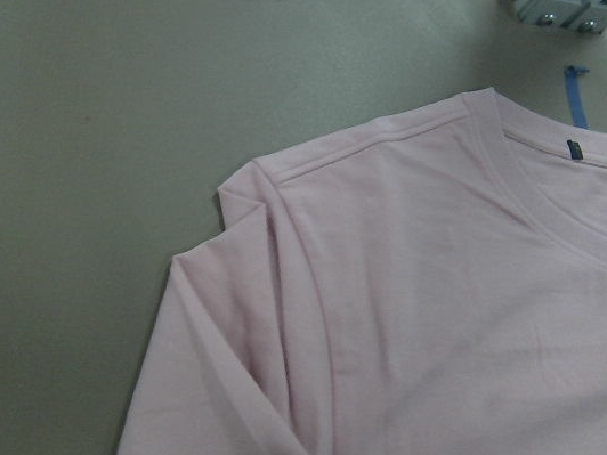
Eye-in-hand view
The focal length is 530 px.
In this photo, of the surface at [115, 271] and the surface at [517, 58], the one closer to the camera is the surface at [115, 271].
The distance from the surface at [136, 3] to the surface at [509, 157] is twenty-one centimetres.
The nearer to the camera, of the surface at [564, 84] and the surface at [136, 3], is the surface at [136, 3].
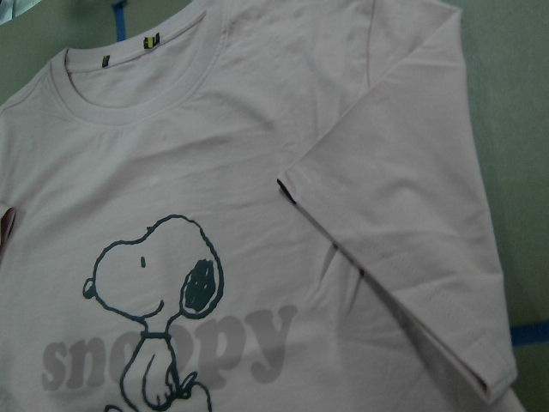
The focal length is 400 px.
In this photo, of the surface at [211, 383] and the surface at [35, 229], the one closer to the camera is the surface at [211, 383].
The distance from the surface at [401, 25] to the surface at [35, 229] is thirty-four centimetres.
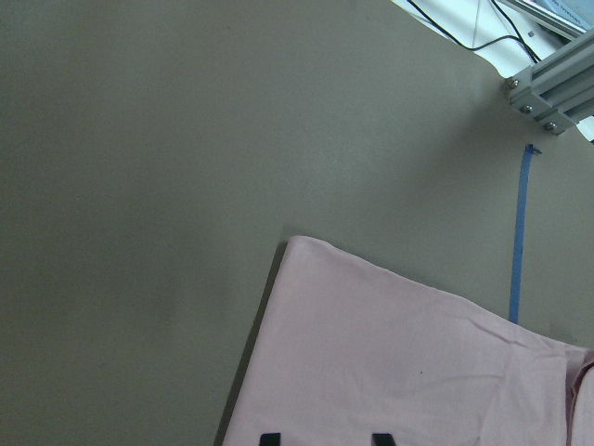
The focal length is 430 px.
In this photo, of the surface at [144, 367] and the surface at [290, 19], the one closer to the camera is the surface at [144, 367].
The distance from the surface at [102, 134] to the surface at [101, 306] is nine centimetres.
